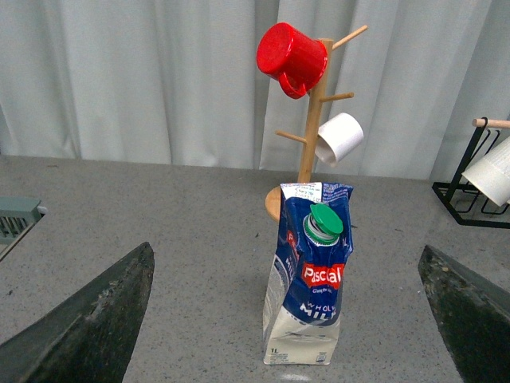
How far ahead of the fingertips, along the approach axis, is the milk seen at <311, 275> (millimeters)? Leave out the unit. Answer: 108
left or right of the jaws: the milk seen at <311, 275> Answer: right
